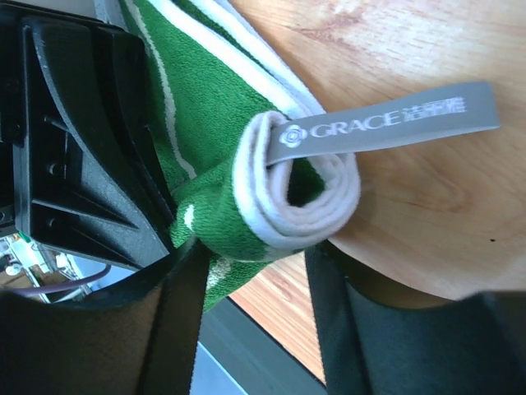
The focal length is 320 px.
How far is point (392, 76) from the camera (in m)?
0.097
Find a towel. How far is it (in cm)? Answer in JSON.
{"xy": [219, 86], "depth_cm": 12.6}
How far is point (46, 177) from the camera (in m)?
0.142
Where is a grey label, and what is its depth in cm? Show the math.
Location: (459, 109)
Edges: (269, 143), (494, 103)
Apparent span = √((494 − 269)² + (143 − 103)²) = 229 px
Actual span ≈ 6.0 cm
Depth = focal length × actual span / apparent span = 320 × 6.0 / 229 = 8.4 cm
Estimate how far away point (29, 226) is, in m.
0.148
